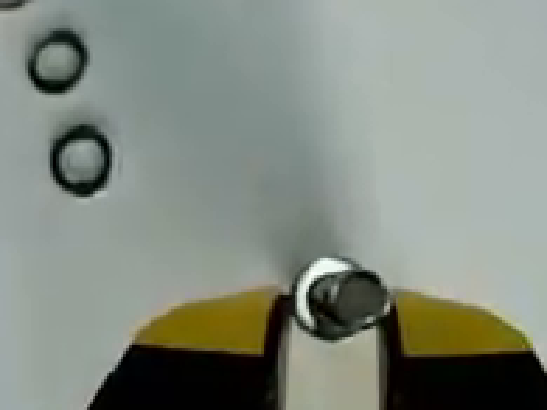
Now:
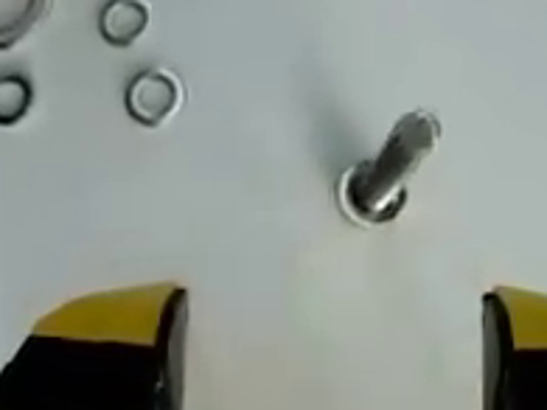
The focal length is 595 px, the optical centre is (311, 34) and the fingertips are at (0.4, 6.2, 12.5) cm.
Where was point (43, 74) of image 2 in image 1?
out of view
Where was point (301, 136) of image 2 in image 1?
[258, 179]
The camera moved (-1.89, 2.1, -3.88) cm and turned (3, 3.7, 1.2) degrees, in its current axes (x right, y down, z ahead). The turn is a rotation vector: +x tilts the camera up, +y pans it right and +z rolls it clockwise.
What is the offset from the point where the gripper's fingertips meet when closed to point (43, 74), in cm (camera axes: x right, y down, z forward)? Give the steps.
In image 1: out of view, so can't triangulate
Depth by eye ≈ 17.6 cm
Right of the camera ≈ -8.5 cm
Down from the camera ≈ 1.3 cm
From the fingertips = (right, down, depth) - fingertips = (-8.5, 1.3, 17.6) - (0.4, 6.2, 12.5) = (-8.9, -4.9, 5.1) cm
If I closed now, would that point be between the fingertips? no
